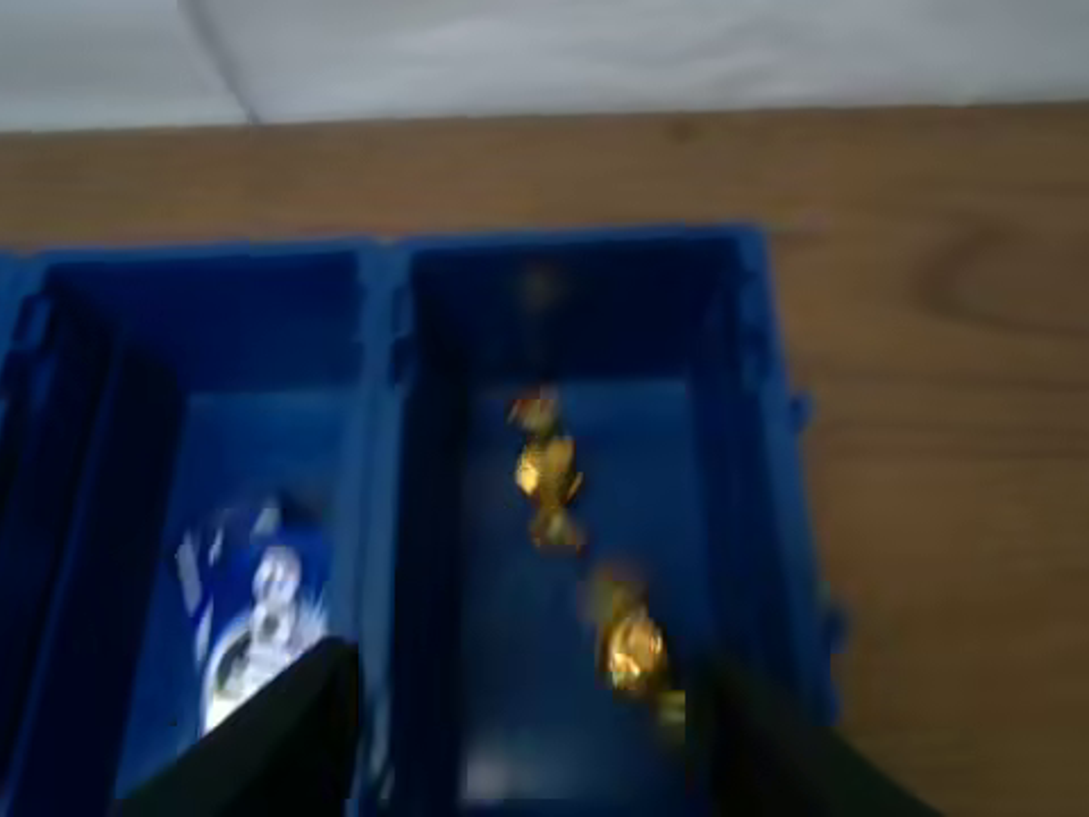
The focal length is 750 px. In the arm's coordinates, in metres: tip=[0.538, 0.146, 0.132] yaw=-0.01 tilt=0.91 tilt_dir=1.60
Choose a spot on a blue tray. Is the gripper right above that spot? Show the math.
Blue tray: pixel (200, 375)
Spot straight below the gripper: (558, 701)
Gap right in the image ≈ -0.128 m
Gap up in the image ≈ 0.104 m
Image right, in the arm's axes = (cos(yaw), sin(yaw)) = (cos(-0.01), sin(-0.01)) = (1.000, -0.010)
Image up, in the arm's axes = (-sin(yaw), cos(yaw)) = (0.010, 1.000)
Move = gap right × image right + gap up × image up = -0.128 × (1.000, -0.010) + 0.104 × (0.010, 1.000) = (-0.127, 0.105) m
New position = tip + move = (0.538, 0.146) + (-0.127, 0.105) = (0.411, 0.251) m
Length of the move = √((-0.127)² + 0.105²) = 0.165 m
Lined up (within 0.02 m)? 0.165 ≥ 0.02, so no
